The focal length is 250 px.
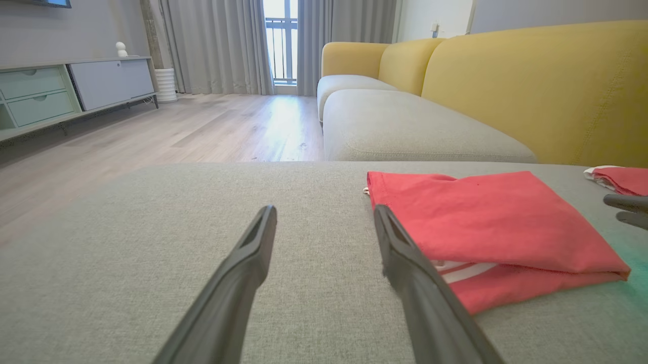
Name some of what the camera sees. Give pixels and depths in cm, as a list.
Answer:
- garment (496, 228): 21.0 cm
- low cabinet (60, 91): 150.8 cm

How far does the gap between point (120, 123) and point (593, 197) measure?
2.73 meters

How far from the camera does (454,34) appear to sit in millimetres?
1726

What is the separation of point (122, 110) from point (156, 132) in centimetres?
104.3

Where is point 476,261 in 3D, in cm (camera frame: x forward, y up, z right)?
(18.4, -5.2, 11.6)

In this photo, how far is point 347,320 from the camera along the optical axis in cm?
17.8

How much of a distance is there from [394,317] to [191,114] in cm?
268.7

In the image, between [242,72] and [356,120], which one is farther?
[242,72]

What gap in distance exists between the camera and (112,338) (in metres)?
0.16

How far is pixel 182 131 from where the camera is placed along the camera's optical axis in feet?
6.14

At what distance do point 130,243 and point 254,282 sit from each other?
0.791 feet

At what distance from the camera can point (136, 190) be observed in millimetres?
346

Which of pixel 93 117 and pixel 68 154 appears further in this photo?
pixel 93 117

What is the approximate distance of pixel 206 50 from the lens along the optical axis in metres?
3.27

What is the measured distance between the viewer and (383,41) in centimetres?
325.7

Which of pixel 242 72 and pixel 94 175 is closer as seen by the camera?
pixel 94 175

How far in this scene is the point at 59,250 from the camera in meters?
0.24

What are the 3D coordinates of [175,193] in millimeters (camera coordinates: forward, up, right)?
(332, -1, -201)
